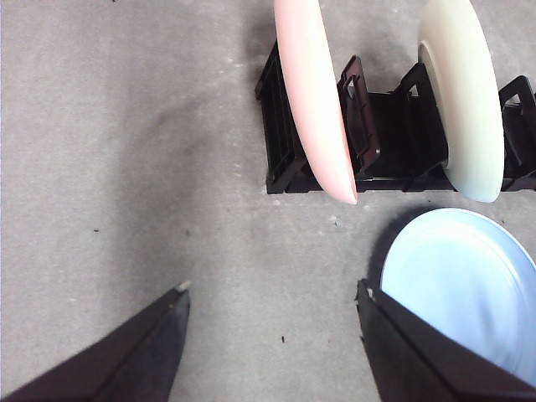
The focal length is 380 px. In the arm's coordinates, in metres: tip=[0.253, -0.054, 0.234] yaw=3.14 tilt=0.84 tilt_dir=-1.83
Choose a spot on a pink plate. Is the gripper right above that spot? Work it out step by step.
Pink plate: pixel (315, 100)
Going straight down, the gripper lands at: (205, 347)
Error right in the image ≈ 0.043 m
Error up in the image ≈ 0.134 m
Image right, in the arm's axes = (cos(yaw), sin(yaw)) = (cos(3.14), sin(3.14)) = (-1.000, 0.002)
Image up, in the arm's axes = (-sin(yaw), cos(yaw)) = (-0.002, -1.000)
Move = error right × image right + error up × image up = 0.043 × (-1.000, 0.002) + 0.134 × (-0.002, -1.000) = (-0.043, -0.134) m
Target = tip + move = (0.253, -0.054) + (-0.043, -0.134) = (0.210, -0.188) m
Distance to move = √((-0.043)² + (-0.134)²) = 0.141 m
Lined up (within 0.02 m)? 0.141 ≥ 0.02, so no
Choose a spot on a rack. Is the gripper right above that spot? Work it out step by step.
Rack: pixel (385, 126)
Going straight down, the gripper lands at: (205, 347)
Error right in the image ≈ 0.179 m
Error up in the image ≈ 0.228 m
Image right, in the arm's axes = (cos(yaw), sin(yaw)) = (cos(3.14), sin(3.14)) = (-1.000, 0.002)
Image up, in the arm's axes = (-sin(yaw), cos(yaw)) = (-0.002, -1.000)
Move = error right × image right + error up × image up = 0.179 × (-1.000, 0.002) + 0.228 × (-0.002, -1.000) = (-0.179, -0.228) m
Target = tip + move = (0.253, -0.054) + (-0.179, -0.228) = (0.074, -0.282) m
Distance to move = √((-0.179)² + (-0.228)²) = 0.290 m
Lined up (within 0.02 m)? 0.290 ≥ 0.02, so no
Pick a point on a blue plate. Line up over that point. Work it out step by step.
Blue plate: pixel (469, 284)
Going straight down, the gripper lands at: (205, 347)
Error right in the image ≈ 0.268 m
Error up in the image ≈ 0.065 m
Image right, in the arm's axes = (cos(yaw), sin(yaw)) = (cos(3.14), sin(3.14)) = (-1.000, 0.002)
Image up, in the arm's axes = (-sin(yaw), cos(yaw)) = (-0.002, -1.000)
Move = error right × image right + error up × image up = 0.268 × (-1.000, 0.002) + 0.065 × (-0.002, -1.000) = (-0.268, -0.064) m
Target = tip + move = (0.253, -0.054) + (-0.268, -0.064) = (-0.015, -0.118) m
Distance to move = √((-0.268)² + (-0.064)²) = 0.276 m
Lined up already (within 0.02 m)? 0.276 ≥ 0.02, so no
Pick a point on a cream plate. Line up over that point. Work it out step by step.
Cream plate: pixel (465, 100)
Going straight down, the gripper lands at: (205, 347)
Error right in the image ≈ 0.163 m
Error up in the image ≈ 0.161 m
Image right, in the arm's axes = (cos(yaw), sin(yaw)) = (cos(3.14), sin(3.14)) = (-1.000, 0.002)
Image up, in the arm's axes = (-sin(yaw), cos(yaw)) = (-0.002, -1.000)
Move = error right × image right + error up × image up = 0.163 × (-1.000, 0.002) + 0.161 × (-0.002, -1.000) = (-0.163, -0.161) m
Target = tip + move = (0.253, -0.054) + (-0.163, -0.161) = (0.090, -0.215) m
Distance to move = √((-0.163)² + (-0.161)²) = 0.229 m
Lined up already (within 0.02 m)? 0.229 ≥ 0.02, so no
